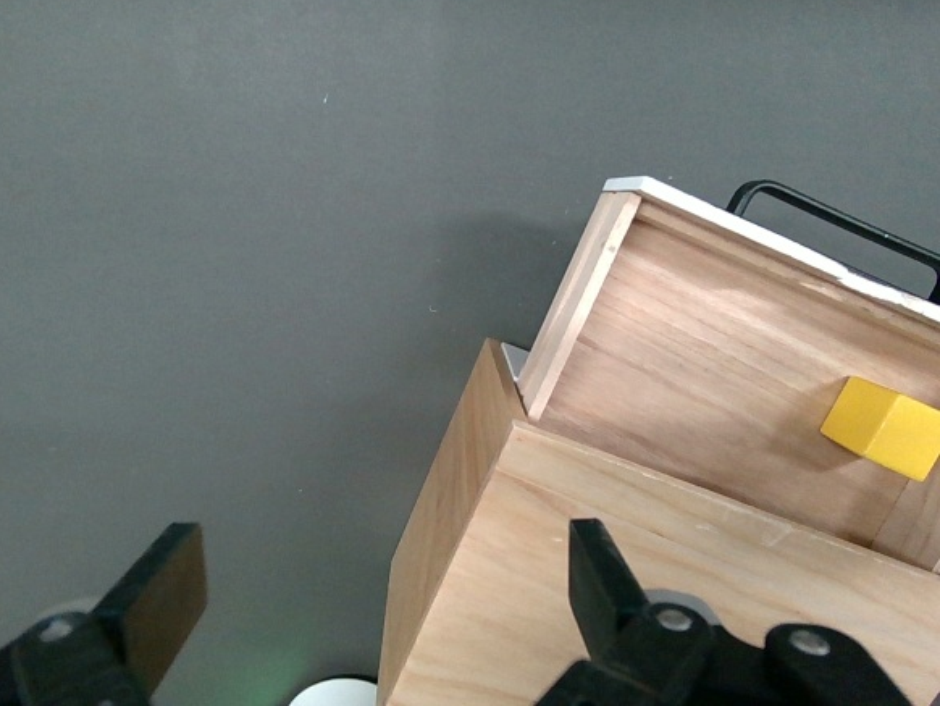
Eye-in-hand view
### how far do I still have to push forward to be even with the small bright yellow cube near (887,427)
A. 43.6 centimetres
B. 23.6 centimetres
B

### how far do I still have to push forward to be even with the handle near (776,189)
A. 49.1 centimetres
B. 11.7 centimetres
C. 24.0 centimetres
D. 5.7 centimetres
C

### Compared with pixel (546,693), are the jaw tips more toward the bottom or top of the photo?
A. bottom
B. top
B

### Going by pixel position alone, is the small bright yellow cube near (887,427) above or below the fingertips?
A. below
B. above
B

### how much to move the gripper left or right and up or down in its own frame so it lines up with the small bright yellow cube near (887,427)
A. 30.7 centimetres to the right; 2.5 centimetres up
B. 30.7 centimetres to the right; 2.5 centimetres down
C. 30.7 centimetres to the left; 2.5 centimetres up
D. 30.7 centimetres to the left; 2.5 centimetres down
B

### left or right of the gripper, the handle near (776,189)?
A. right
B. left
A

